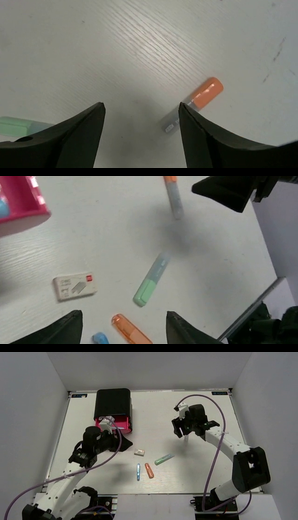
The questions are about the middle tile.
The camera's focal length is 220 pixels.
Query: tool tip to the pulled-out pink drawer at pixel (27, 197), distance please
Result: About 10.6 cm straight-line.
